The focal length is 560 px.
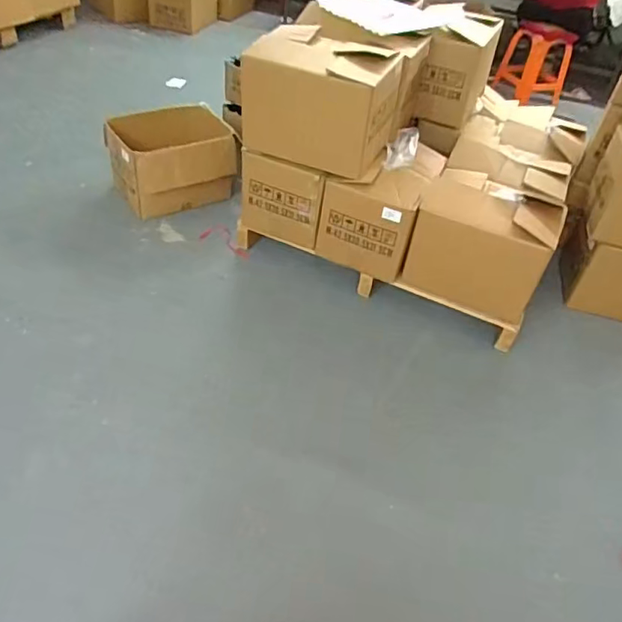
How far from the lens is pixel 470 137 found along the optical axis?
2.189m

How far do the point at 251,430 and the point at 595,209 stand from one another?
1.520 meters

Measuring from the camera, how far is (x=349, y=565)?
2.002 meters

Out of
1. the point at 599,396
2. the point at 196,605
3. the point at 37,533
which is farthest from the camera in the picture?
the point at 599,396

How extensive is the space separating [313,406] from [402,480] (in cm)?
42.8

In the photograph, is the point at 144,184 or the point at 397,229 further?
the point at 144,184

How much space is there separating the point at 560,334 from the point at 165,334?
1.501 m

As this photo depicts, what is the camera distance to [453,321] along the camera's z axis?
205.7cm

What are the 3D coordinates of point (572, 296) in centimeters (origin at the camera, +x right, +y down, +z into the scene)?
(102.9, -5.6, 218.8)

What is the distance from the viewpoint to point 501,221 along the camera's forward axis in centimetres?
176.7

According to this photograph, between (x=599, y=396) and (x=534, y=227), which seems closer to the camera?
(x=534, y=227)

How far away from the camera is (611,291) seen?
2.107 m

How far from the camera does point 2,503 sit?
1.648 metres

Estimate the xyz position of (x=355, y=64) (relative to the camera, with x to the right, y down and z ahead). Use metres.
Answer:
(0.134, -0.749, 1.692)

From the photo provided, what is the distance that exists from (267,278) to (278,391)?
424mm

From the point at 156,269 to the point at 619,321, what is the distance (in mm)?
1819

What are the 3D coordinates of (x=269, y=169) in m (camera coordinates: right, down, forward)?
(-0.142, -0.487, 1.916)

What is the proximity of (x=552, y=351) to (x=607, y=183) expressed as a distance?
2.130ft

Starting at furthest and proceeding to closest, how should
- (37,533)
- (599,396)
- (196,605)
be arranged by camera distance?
(599,396) > (196,605) > (37,533)

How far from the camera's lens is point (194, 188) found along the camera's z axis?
2315mm

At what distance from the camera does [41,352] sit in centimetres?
178.3

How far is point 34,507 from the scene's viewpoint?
1.698m

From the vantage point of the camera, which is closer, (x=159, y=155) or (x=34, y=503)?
(x=34, y=503)
